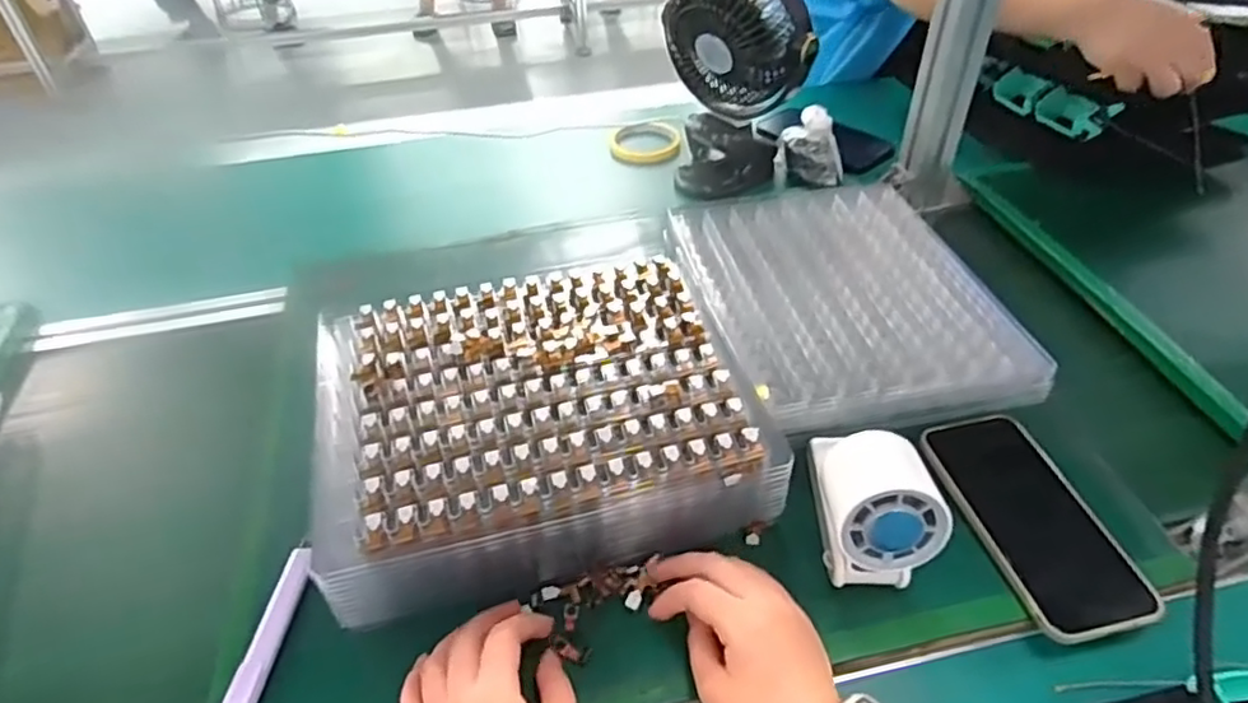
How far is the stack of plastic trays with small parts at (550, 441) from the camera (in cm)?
51.8
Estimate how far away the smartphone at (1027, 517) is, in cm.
48.1
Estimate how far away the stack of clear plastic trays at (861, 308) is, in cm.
64.0
